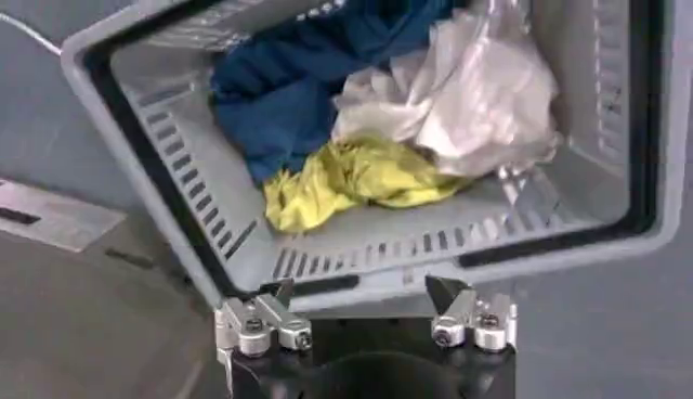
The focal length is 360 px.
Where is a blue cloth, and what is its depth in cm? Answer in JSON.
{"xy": [279, 75], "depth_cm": 50.9}
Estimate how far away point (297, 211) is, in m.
0.575
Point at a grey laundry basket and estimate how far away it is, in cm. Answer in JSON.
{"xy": [588, 210], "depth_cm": 40.8}
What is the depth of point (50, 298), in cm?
59.3
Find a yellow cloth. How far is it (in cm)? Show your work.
Pixel: (364, 169)
Edges: (353, 136), (368, 202)
Size in the image = sqrt((368 - 353)^2 + (202 - 136)^2) = 68 px
Physical size ≈ 10.9 cm
Depth = focal length * physical size / size in the image = 360 * 10.9 / 68 = 57.7 cm
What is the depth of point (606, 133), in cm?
37.1
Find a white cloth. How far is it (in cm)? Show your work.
Pixel: (460, 99)
Edges: (338, 108), (555, 84)
Size in the image = sqrt((555 - 338)^2 + (108 - 84)^2) = 218 px
Physical size ≈ 28.9 cm
Depth = focal length * physical size / size in the image = 360 * 28.9 / 218 = 47.7 cm
